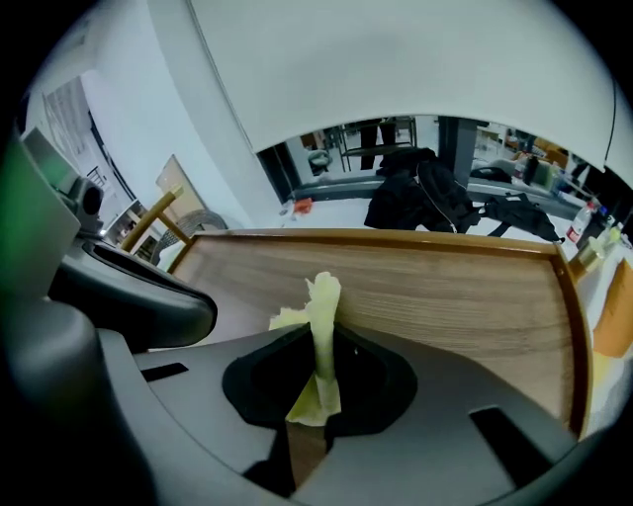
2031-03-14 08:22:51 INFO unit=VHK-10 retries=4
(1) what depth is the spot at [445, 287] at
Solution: 0.097 metres
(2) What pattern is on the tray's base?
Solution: Wood grain
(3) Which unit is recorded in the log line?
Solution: VHK-10
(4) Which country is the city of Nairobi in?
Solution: Kenya
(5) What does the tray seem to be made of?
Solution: Wood
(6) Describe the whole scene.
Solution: A wide fisheye view shows a grey gripper reaching over a brown tray, with a crumpled pale yellow cloth between its dark fingertips. Behind the tray, black bags or clothing lie on a white surface, with a bottle to the right. Further back is a cluttered room, partly hidden by large white panels.
